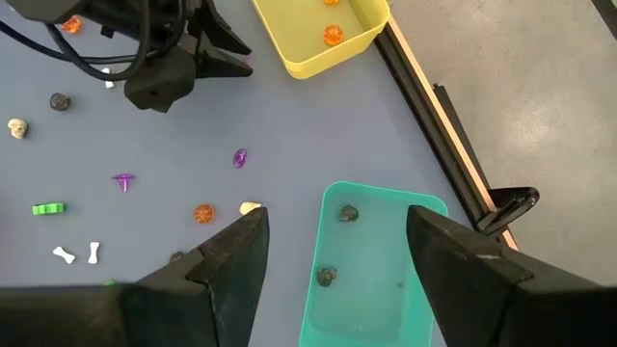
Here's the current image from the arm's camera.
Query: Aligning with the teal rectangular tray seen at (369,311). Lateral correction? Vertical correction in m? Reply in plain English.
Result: To line the gripper up with the teal rectangular tray seen at (369,311), it should move 0.063m right and 0.227m down.
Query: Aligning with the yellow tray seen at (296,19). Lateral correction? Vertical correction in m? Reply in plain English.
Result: To line the gripper up with the yellow tray seen at (296,19), it should move 0.024m left and 0.098m up.
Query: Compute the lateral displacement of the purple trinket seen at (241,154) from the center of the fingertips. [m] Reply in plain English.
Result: The side-to-side move that centers the gripper on the purple trinket seen at (241,154) is 0.091m left.
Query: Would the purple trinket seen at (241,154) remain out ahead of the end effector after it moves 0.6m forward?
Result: no
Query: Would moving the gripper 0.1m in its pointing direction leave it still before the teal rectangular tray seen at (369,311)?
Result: yes
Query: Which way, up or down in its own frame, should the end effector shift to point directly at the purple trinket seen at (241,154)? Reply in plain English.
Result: In the tool frame, pointing straight at the purple trinket seen at (241,154) requires the gripper to move down.
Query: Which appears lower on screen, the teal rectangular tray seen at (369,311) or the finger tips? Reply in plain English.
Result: The teal rectangular tray seen at (369,311) is lower in the photo.
